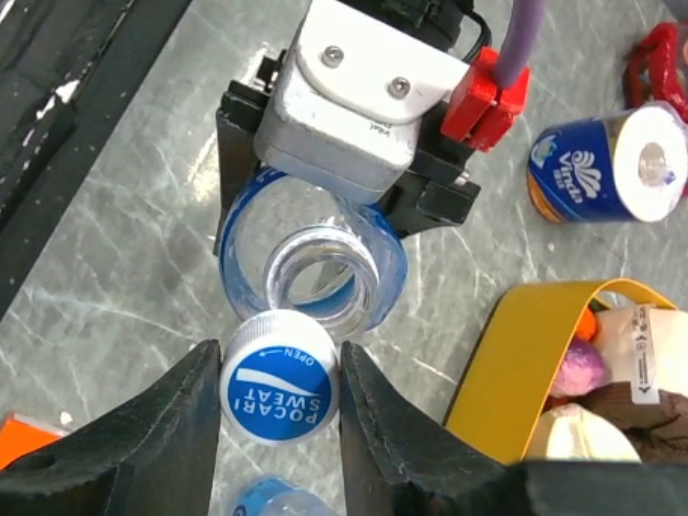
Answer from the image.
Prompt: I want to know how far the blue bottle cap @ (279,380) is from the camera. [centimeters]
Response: Approximately 13.5 cm.

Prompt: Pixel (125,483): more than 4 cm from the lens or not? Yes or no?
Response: Yes.

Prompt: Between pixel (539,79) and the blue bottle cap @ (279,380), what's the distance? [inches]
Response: Approximately 23.0 in.

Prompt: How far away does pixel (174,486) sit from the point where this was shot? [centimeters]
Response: Approximately 8.4 cm.

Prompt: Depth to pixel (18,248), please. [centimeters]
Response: Approximately 40.8 cm.

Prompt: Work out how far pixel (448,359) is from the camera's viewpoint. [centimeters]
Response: Approximately 59.1 cm.

